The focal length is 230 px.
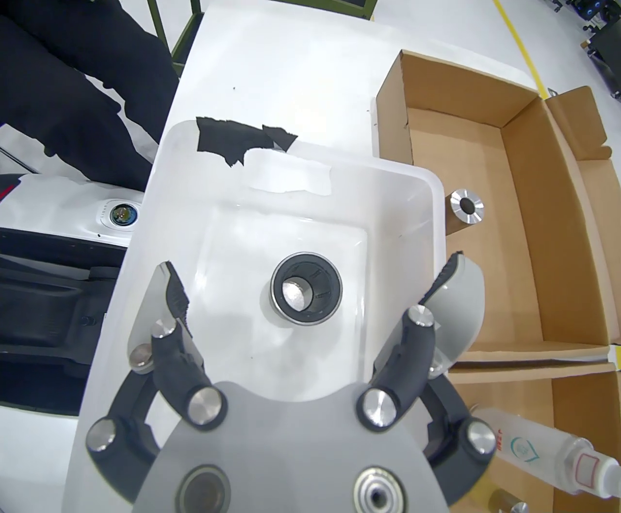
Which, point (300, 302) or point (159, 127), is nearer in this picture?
point (300, 302)

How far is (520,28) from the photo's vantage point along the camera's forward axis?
163.3cm

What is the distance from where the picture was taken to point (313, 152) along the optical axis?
161 mm

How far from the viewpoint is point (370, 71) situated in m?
0.33

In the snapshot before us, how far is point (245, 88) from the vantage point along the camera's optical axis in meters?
0.29

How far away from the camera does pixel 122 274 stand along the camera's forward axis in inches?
5.02

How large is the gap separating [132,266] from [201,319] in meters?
0.10

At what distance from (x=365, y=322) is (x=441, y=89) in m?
0.30

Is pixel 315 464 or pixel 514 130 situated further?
pixel 514 130

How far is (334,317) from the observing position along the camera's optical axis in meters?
0.23

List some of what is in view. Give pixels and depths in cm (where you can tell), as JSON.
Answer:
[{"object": "white tray", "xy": [339, 218], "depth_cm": 24.9}, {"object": "small clear bottle", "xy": [547, 453]}, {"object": "metal cylinder", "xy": [467, 206], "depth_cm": 22.3}, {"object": "round black-and-metal bushing", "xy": [306, 293], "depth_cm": 22.3}]

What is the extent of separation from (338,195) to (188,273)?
0.507 ft

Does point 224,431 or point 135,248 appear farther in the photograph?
point 135,248

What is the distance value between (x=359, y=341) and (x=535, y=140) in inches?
13.60

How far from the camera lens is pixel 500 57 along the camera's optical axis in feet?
4.69

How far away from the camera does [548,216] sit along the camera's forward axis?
0.846ft

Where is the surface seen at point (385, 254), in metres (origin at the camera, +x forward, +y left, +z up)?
(0.226, -0.080, -0.010)

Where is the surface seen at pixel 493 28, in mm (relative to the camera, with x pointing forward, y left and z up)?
(1533, -1429, 1616)
